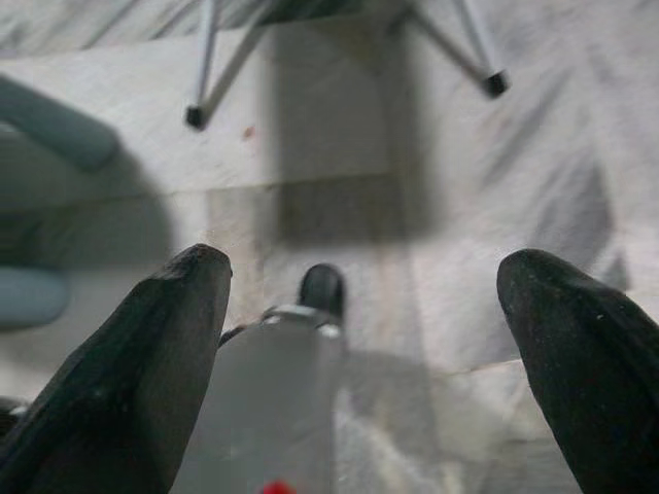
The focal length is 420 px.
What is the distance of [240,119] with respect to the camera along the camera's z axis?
0.698 metres

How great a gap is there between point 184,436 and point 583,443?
71 mm

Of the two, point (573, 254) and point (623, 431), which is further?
point (573, 254)

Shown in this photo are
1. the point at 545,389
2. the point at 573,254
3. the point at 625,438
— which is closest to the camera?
the point at 625,438

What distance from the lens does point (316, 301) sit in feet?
1.982

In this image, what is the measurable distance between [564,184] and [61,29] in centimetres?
91.0

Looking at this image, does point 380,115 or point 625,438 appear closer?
point 625,438

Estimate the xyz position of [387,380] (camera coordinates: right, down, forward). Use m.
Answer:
(0.088, 0.205, 0.618)

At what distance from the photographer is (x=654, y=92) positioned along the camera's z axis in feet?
2.183

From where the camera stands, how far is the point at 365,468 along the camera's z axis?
0.603 meters

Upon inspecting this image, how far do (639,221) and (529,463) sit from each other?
1.306ft

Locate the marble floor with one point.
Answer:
(340, 134)

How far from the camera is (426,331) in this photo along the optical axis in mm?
625

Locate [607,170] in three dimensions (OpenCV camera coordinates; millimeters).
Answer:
(437, -112, 651)

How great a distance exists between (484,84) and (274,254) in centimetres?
43.9

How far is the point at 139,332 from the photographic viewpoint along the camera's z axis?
0.208 feet

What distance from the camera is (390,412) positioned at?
24.09 inches

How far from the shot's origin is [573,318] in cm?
7.1
